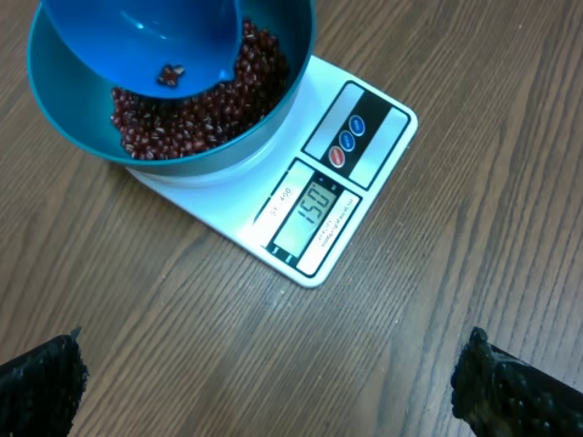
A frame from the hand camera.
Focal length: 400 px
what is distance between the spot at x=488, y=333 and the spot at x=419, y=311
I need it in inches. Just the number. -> 1.8
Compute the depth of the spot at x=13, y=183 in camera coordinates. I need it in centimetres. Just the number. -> 31.5
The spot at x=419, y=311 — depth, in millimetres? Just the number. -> 270
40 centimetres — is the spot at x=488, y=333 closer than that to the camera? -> yes
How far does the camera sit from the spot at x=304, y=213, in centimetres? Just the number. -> 27.5
